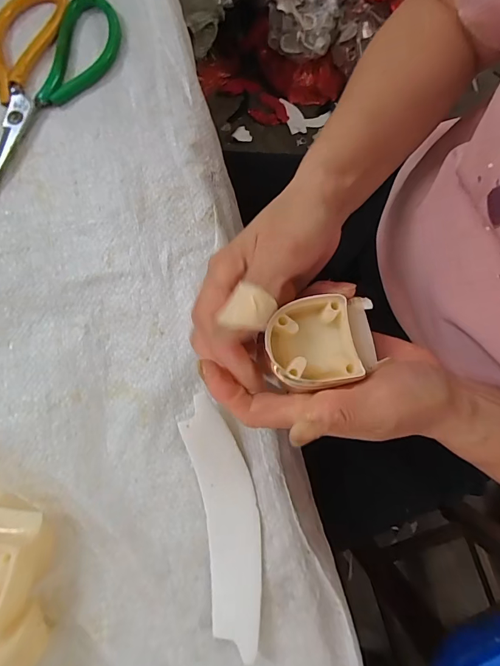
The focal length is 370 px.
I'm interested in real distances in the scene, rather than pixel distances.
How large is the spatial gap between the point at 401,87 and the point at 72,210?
9.86 inches

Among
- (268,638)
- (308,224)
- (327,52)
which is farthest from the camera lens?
(327,52)

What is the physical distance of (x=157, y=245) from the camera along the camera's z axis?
0.28 metres

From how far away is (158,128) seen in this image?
0.28 metres

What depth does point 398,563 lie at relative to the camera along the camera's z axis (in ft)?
2.46

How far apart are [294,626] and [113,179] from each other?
1.090ft

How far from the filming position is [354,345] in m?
0.20

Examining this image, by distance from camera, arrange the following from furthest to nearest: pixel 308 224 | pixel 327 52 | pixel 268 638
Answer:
pixel 327 52 > pixel 268 638 > pixel 308 224

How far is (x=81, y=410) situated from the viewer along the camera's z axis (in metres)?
0.27

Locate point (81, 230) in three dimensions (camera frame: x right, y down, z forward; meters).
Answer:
(-0.128, -0.080, 0.280)

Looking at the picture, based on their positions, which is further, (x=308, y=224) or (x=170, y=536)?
(x=170, y=536)

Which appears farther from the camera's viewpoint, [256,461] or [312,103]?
[312,103]

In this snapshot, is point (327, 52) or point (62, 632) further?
point (327, 52)

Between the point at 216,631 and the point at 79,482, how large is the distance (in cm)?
12.4

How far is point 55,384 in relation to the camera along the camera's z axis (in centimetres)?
27.3

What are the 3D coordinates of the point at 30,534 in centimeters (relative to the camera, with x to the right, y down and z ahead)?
(-13.0, 11.6, 24.4)

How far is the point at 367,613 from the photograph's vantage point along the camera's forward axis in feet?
3.05

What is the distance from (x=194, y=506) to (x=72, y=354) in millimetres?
135

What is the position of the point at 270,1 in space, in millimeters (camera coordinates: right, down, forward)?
(53, -872, 871)

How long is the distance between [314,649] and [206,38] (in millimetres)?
1047

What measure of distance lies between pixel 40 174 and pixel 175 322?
0.523 feet

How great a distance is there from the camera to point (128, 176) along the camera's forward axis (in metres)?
0.28

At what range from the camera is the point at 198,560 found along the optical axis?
0.27 metres
